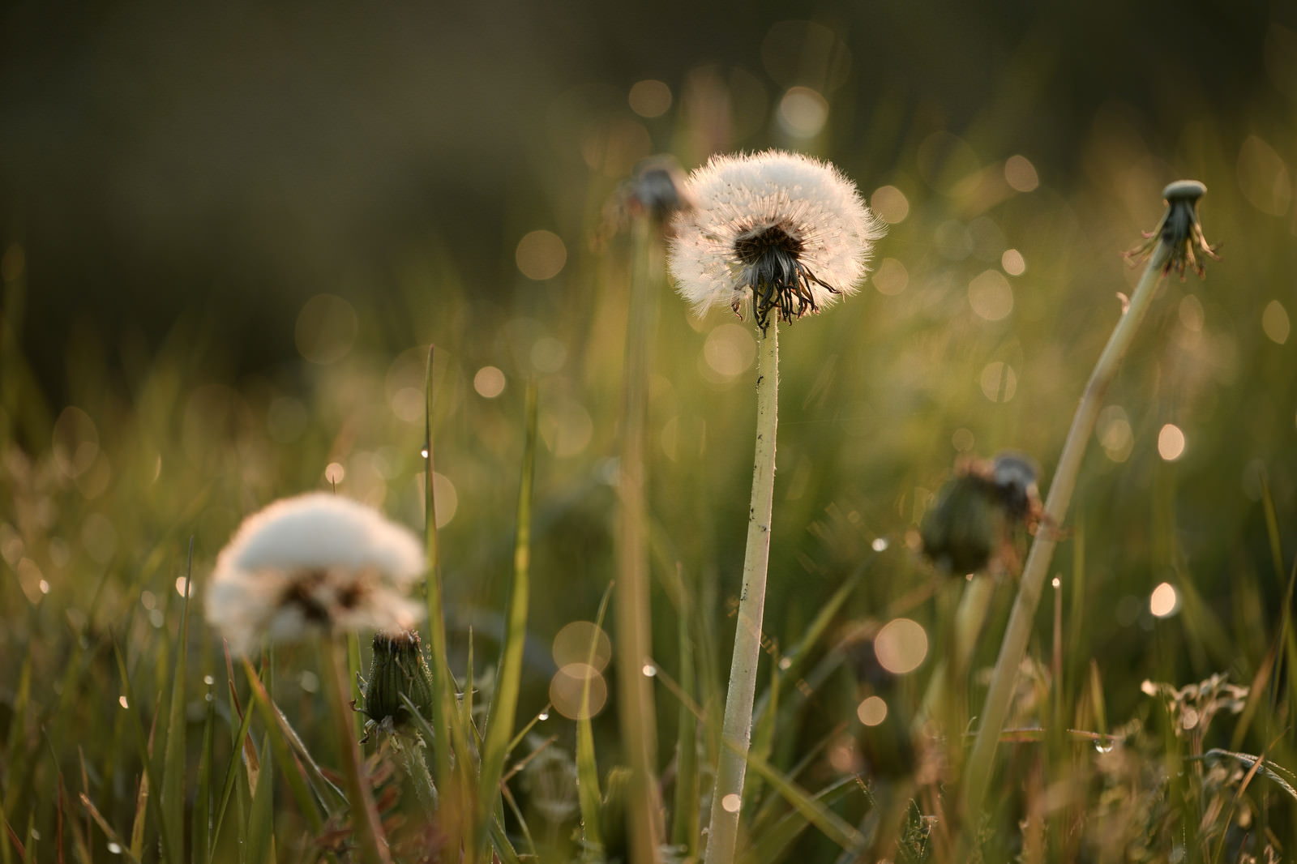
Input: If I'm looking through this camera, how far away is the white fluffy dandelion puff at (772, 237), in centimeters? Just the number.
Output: 26
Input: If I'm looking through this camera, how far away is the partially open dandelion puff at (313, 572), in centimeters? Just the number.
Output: 21
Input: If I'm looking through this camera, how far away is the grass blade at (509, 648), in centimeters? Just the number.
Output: 25
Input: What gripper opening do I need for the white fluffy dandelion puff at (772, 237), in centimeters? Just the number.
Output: 5
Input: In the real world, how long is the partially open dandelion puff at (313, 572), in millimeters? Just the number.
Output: 39
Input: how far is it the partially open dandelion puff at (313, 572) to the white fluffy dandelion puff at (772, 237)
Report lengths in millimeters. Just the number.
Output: 122
